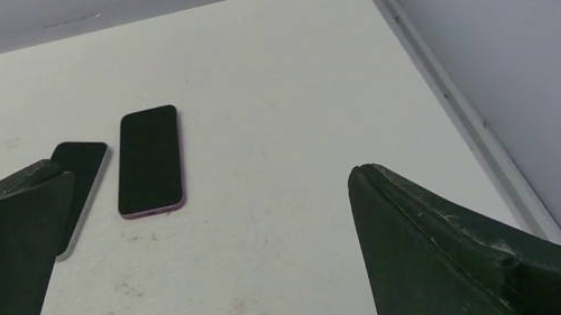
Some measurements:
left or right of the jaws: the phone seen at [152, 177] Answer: Left
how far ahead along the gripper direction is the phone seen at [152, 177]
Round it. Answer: 0.20 meters
